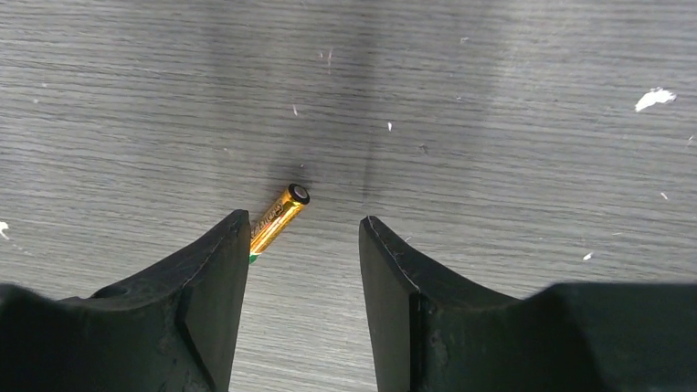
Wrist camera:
The small gold-and-black cylindrical battery sits 1 cm from the gripper's fingertips.
